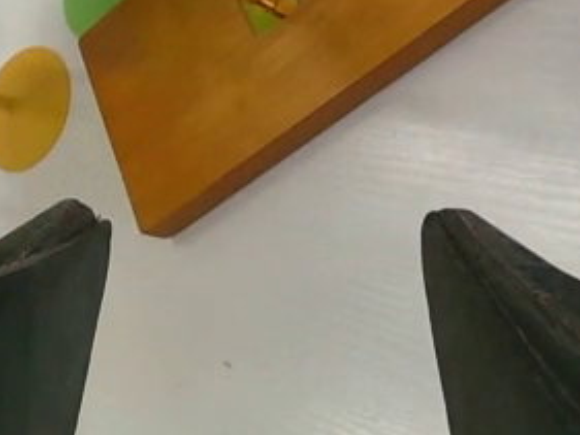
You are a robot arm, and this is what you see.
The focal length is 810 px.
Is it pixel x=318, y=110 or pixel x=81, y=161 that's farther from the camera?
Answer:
pixel x=81, y=161
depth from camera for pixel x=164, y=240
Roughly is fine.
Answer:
0.39 m
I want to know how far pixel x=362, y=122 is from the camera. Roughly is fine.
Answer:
0.34 m
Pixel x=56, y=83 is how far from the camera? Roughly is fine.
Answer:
0.45 m
